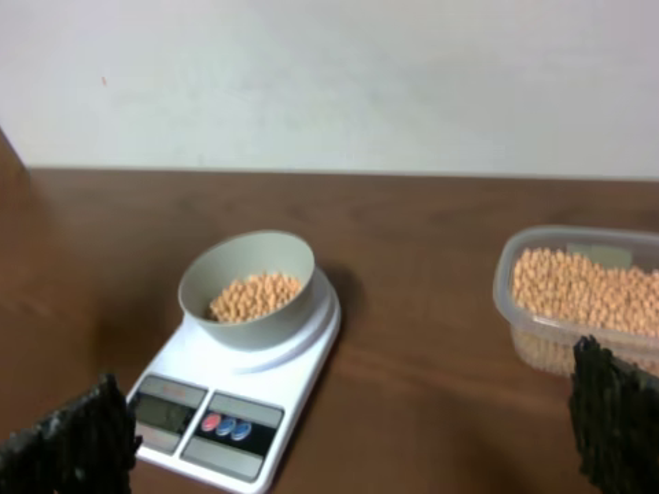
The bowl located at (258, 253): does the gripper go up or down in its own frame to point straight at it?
For pointing at the bowl located at (258, 253), the required vertical shift in the end effector's frame is down.
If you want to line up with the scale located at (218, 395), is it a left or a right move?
Left, as far as I can tell.
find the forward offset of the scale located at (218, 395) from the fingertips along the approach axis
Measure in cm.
Approx. 20.5 centimetres.
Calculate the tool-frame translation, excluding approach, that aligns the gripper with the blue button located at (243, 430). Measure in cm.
The gripper should go 7.0 centimetres left and 19.5 centimetres down.
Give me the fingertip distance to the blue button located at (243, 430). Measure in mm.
Something like 271 millimetres.
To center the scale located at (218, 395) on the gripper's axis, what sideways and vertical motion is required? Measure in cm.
To center the scale located at (218, 395) on the tool axis, the gripper moves 9.6 centimetres left and 19.0 centimetres down.
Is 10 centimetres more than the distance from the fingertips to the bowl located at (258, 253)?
No.
